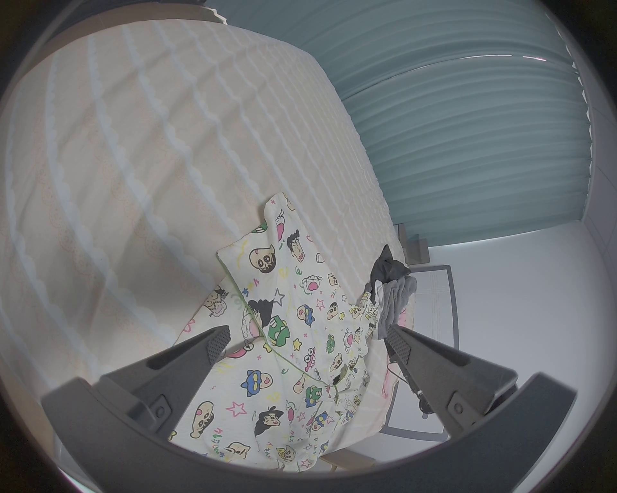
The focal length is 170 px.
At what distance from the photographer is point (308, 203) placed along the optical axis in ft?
1.217

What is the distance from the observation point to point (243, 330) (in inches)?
8.13

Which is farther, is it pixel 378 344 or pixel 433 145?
pixel 433 145

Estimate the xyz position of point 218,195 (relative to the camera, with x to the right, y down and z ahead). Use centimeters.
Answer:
(-12.3, -7.0, 20.7)

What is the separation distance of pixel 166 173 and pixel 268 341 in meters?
0.262

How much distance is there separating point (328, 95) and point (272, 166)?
2.321 ft

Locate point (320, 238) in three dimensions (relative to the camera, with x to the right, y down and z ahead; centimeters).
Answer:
(2.8, -2.0, 39.1)

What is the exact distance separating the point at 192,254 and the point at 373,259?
2.218 ft

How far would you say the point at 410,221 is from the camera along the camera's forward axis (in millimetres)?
1570

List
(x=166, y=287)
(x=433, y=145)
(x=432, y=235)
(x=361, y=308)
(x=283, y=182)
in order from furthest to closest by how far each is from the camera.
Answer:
(x=432, y=235) > (x=433, y=145) > (x=361, y=308) > (x=283, y=182) > (x=166, y=287)

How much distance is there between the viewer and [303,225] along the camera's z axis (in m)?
0.333

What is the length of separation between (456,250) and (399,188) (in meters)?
0.968

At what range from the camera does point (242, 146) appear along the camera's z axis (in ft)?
0.800

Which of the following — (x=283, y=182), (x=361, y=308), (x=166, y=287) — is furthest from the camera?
(x=361, y=308)

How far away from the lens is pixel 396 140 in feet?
3.410

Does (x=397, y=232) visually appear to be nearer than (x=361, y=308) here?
No

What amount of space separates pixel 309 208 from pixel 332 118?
1.743 feet

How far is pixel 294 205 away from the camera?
334mm

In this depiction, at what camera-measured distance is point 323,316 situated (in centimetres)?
35.1

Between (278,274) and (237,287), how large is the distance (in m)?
0.074

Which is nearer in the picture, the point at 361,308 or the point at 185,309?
the point at 185,309

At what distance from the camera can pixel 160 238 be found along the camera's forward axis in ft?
0.473

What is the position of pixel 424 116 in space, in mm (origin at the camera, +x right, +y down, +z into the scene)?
(817, -919, 827)
